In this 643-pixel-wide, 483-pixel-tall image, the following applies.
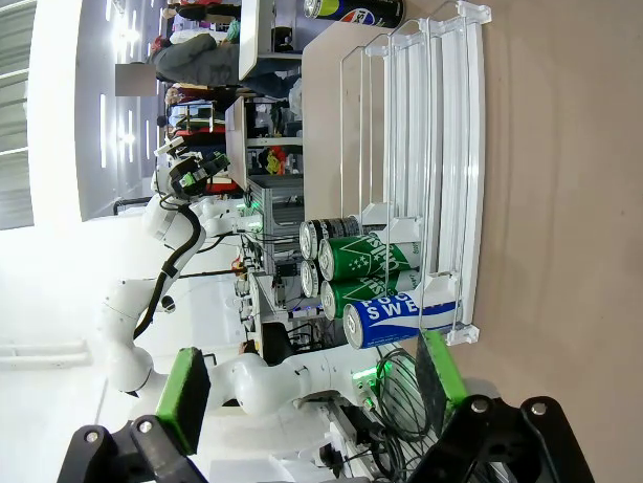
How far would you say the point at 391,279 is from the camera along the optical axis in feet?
1.603

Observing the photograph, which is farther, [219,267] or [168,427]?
[219,267]

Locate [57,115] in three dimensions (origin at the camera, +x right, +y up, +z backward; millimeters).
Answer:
(-2806, 1344, -3206)

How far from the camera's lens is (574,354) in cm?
27.9

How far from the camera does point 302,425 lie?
327.3 cm

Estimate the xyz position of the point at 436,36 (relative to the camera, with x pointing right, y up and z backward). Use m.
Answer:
(0.139, 0.251, -0.405)

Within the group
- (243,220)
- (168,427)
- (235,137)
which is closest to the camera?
(168,427)

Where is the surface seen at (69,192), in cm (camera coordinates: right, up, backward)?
(-273.2, 54.5, -349.3)

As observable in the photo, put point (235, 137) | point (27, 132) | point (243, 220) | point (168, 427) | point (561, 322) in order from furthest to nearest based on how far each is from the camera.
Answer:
1. point (27, 132)
2. point (243, 220)
3. point (235, 137)
4. point (561, 322)
5. point (168, 427)

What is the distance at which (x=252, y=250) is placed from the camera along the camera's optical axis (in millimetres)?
2970

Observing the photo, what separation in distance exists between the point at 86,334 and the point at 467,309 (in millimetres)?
4619

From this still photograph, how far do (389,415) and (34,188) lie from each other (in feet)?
13.758

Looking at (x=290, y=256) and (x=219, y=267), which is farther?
(x=219, y=267)

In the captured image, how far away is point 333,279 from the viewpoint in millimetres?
460

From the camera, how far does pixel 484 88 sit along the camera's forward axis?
1.176ft

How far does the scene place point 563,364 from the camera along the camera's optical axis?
290mm

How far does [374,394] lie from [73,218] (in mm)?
3935

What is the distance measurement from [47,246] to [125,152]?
2291mm

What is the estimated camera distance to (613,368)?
237mm

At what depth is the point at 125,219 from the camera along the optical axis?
12.543ft

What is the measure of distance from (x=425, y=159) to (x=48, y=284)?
14.849ft

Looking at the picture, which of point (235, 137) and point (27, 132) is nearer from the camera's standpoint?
point (235, 137)

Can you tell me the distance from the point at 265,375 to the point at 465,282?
630mm
